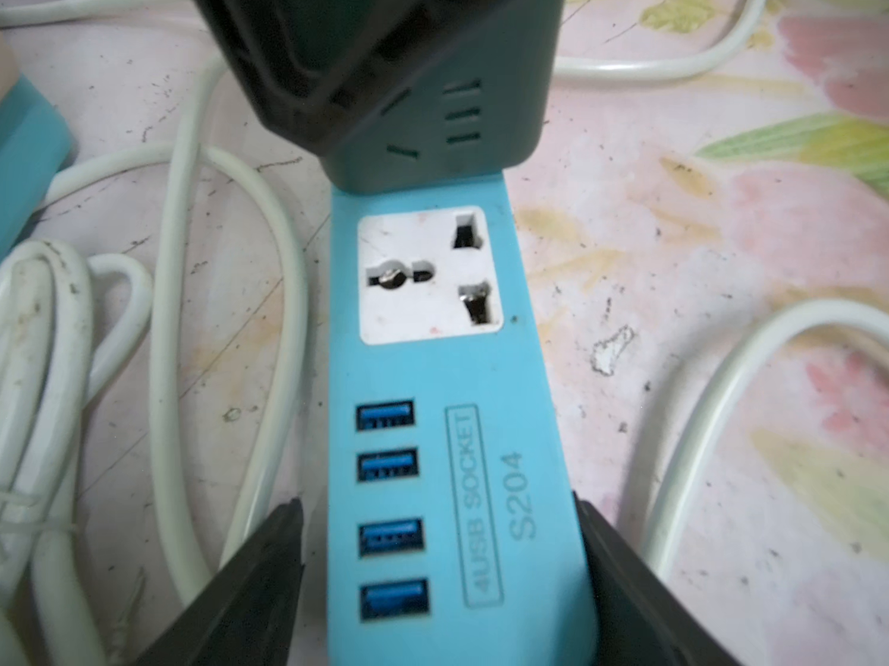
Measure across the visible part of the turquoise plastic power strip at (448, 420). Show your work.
Physical span: about 4.8 cm
Edge pixels: (329, 420), (555, 420)
Span in pixels = 555 - 329 = 226 px
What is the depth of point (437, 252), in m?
0.099
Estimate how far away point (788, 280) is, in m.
0.132
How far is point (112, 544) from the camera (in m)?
0.104
